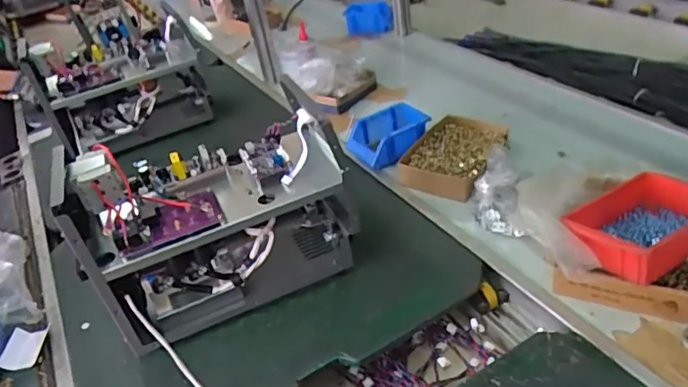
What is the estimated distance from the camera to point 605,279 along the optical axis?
0.728 meters

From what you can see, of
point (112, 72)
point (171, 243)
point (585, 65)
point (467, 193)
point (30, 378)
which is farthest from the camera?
point (585, 65)

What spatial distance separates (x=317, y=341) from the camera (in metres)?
0.774

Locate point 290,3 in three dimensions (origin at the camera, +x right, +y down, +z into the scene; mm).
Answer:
(-196, -699, 1989)

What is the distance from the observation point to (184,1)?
2270mm

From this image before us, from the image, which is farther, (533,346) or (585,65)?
(585,65)

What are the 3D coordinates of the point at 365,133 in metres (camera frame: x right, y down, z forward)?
(0.046, -0.125, 1.139)

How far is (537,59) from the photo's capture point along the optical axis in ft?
5.161

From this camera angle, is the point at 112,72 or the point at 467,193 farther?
the point at 112,72

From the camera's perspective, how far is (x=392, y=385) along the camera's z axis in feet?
2.564

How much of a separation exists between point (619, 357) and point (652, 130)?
0.627 m

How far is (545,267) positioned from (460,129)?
0.395 metres

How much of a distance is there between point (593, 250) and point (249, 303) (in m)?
0.496

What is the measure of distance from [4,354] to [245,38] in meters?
1.271

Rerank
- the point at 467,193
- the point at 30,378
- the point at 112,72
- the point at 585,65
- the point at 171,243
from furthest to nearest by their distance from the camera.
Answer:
1. the point at 585,65
2. the point at 112,72
3. the point at 467,193
4. the point at 30,378
5. the point at 171,243

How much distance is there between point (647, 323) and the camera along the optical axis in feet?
2.378

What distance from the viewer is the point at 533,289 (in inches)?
31.85

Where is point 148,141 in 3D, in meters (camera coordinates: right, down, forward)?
(-0.484, -0.127, 1.340)

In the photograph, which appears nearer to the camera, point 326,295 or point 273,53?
point 326,295

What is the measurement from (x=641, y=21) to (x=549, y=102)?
29.57 inches

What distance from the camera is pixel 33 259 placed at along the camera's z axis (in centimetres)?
103.6

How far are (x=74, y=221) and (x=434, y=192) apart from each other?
2.104 feet

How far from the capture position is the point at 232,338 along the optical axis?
2.686ft
